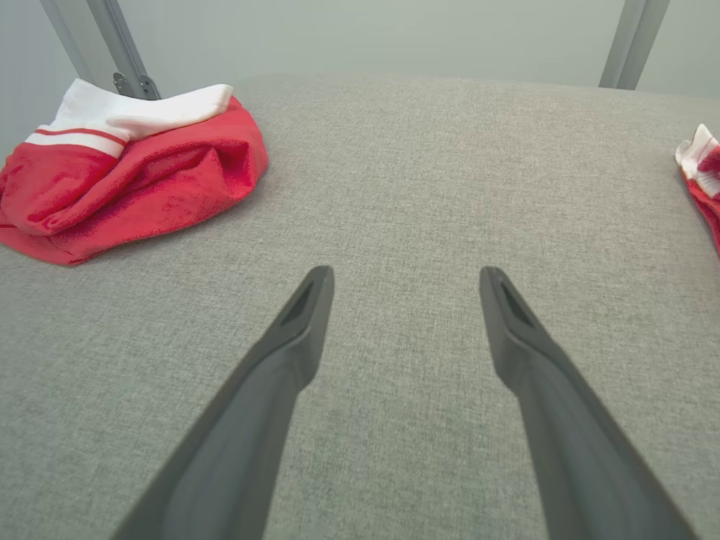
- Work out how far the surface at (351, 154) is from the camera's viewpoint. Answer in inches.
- 9.9 in
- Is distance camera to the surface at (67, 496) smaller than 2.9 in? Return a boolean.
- false
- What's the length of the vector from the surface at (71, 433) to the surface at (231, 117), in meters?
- 0.208 m
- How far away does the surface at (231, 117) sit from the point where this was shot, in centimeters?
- 26.5 cm
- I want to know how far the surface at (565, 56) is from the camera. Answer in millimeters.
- 551 mm
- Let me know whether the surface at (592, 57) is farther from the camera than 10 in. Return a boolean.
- true
